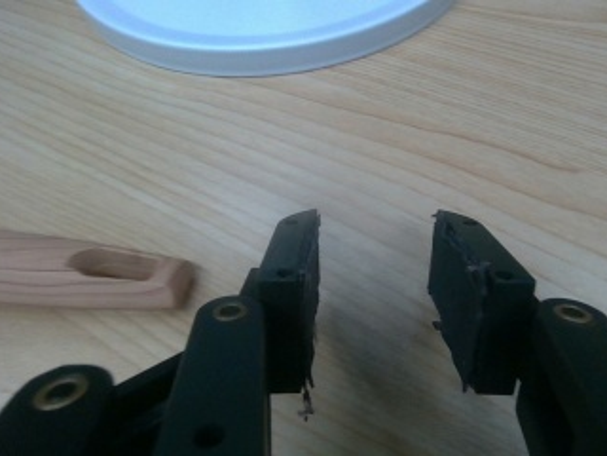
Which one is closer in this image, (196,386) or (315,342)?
(196,386)

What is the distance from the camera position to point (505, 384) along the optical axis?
0.074 meters

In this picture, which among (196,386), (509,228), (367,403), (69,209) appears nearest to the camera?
(196,386)

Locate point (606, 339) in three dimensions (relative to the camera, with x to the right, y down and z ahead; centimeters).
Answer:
(4.6, 1.7, 5.9)

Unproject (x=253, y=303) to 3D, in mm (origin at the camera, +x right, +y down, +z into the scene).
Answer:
(-9, 13, 74)

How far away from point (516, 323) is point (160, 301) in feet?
0.294

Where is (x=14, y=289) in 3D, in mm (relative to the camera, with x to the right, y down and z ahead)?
(-77, 16, 115)

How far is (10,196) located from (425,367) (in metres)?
0.151

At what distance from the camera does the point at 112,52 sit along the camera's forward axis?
191 millimetres

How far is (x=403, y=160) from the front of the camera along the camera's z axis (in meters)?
0.142

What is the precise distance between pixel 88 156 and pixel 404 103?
12.1 centimetres

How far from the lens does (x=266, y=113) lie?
16.1 cm

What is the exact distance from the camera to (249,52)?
0.164 metres

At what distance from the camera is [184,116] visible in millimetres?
165

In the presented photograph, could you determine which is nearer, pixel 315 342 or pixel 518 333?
pixel 518 333

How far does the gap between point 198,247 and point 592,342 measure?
107mm

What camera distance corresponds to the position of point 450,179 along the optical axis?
13.6 centimetres

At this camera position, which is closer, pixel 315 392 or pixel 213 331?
pixel 213 331

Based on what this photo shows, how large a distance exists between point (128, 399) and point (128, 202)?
0.311 feet

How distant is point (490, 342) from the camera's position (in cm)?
7.2

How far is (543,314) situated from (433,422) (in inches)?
1.91

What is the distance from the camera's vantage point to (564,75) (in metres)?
0.156

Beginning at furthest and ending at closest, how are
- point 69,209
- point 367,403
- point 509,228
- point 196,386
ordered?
point 69,209 > point 509,228 > point 367,403 > point 196,386
